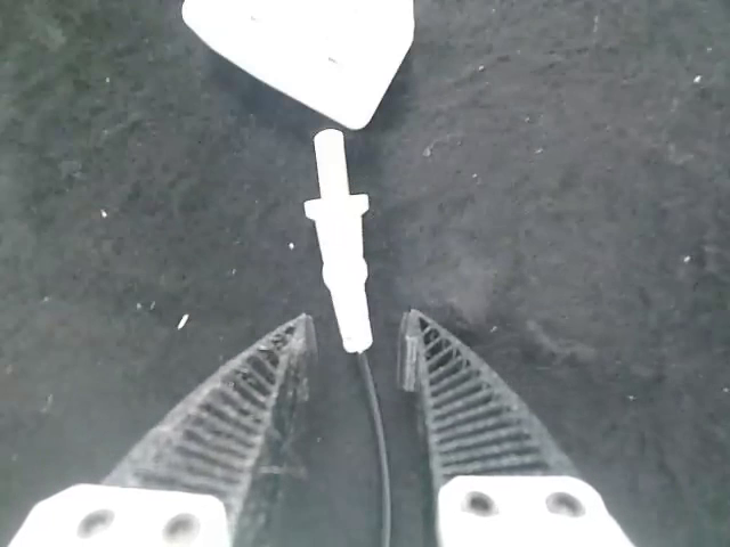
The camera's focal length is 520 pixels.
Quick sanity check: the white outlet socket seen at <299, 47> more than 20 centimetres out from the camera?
no
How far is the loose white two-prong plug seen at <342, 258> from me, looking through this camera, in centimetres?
~12.7 centimetres
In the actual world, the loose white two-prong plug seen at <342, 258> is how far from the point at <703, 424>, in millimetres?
~105 millimetres
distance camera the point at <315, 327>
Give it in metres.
~0.142 metres
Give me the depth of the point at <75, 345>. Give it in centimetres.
~14.7 centimetres
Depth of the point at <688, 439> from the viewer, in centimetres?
~13.8 centimetres
